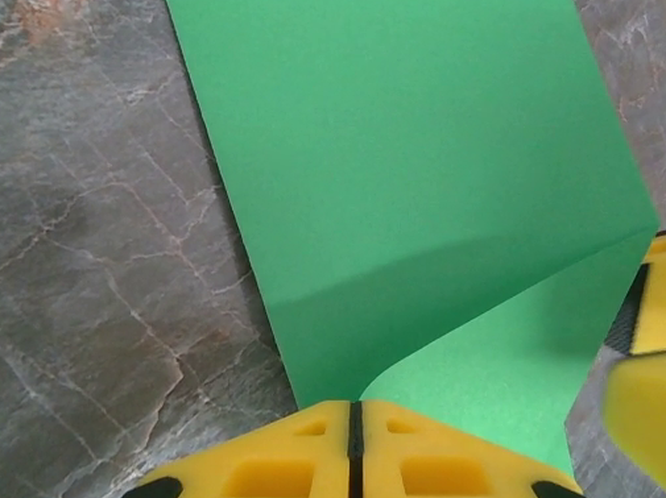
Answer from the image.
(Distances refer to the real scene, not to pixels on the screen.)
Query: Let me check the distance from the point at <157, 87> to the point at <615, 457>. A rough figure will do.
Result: Somewhere around 8 in.
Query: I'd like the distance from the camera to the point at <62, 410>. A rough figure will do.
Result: Depth: 4 in.
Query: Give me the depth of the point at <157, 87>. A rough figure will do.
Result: About 4 in.
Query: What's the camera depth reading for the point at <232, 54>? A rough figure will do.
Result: Around 4 in.
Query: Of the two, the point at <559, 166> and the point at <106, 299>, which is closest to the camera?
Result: the point at <106, 299>
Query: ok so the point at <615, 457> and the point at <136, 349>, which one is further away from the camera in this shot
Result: It's the point at <615, 457>.
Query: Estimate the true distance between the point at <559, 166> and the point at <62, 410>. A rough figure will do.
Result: I'd say 5 in.
